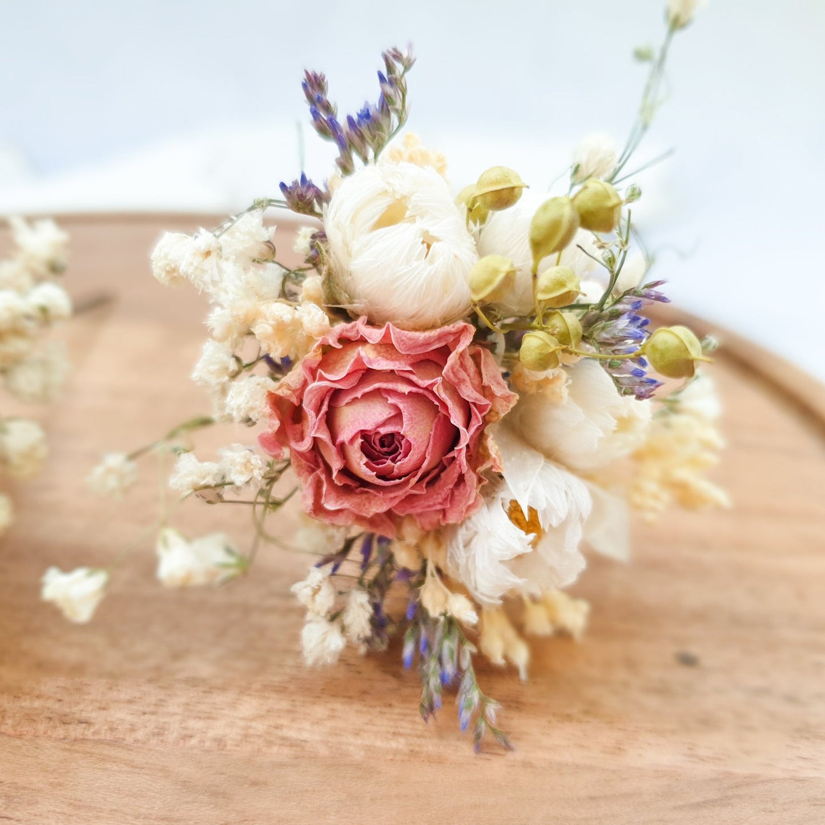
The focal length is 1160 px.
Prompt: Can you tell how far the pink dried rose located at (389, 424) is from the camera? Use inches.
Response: about 6.0 inches

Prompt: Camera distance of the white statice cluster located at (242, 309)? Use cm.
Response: about 15.8 centimeters

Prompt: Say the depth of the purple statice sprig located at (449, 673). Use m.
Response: about 0.167 meters

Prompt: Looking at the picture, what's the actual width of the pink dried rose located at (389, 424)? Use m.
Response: about 0.034 meters

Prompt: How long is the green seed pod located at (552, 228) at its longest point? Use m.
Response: about 0.010 meters

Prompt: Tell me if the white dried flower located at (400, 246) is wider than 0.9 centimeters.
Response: yes

